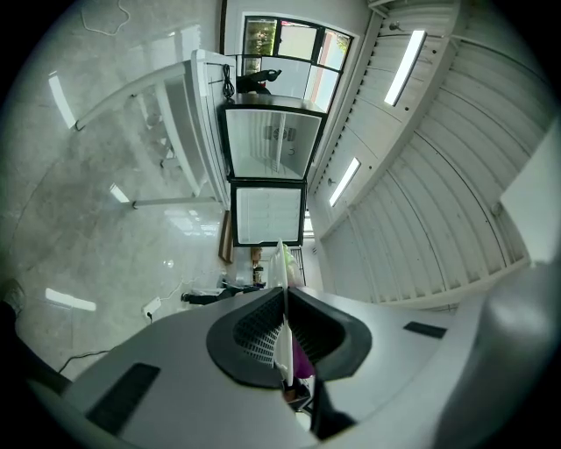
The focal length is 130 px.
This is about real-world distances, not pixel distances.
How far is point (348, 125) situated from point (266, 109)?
3.284m

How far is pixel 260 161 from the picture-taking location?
2.771ft

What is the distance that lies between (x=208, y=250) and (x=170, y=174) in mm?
1499

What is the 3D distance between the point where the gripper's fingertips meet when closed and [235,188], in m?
0.711

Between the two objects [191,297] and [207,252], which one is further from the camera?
[207,252]

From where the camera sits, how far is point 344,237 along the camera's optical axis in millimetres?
3001

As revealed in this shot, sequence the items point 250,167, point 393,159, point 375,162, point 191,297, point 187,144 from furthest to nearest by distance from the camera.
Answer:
point 375,162 > point 393,159 > point 191,297 > point 250,167 > point 187,144

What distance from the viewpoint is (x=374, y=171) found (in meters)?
1.809

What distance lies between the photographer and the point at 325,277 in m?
3.440

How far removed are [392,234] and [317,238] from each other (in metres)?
2.445

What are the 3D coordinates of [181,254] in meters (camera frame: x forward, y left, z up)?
(1.381, 1.230, -0.399)

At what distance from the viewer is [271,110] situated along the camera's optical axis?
1.516ft

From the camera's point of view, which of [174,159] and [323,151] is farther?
[323,151]

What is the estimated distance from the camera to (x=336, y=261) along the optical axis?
10.940ft

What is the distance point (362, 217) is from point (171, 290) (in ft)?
10.521

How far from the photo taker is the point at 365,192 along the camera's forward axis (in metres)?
2.227

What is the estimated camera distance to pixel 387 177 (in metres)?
1.767

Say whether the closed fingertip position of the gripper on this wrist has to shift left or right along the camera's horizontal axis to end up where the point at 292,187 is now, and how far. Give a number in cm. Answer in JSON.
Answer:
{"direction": "right", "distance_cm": 5.5}

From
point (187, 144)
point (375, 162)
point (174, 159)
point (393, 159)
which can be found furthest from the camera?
point (375, 162)

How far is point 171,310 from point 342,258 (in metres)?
3.373

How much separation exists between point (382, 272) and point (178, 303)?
2.940 m

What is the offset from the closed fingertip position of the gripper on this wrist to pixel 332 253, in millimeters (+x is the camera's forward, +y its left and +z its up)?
(3434, -1421, -836)

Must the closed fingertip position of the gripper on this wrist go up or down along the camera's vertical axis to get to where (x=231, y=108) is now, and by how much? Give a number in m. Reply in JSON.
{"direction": "up", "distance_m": 0.533}

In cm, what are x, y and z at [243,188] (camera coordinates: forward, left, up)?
(71.3, 21.7, 19.3)

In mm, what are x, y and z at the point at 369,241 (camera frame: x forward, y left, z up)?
(2203, -1636, -360)

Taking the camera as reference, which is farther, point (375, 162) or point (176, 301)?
point (375, 162)

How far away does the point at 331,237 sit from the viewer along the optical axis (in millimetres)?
3611
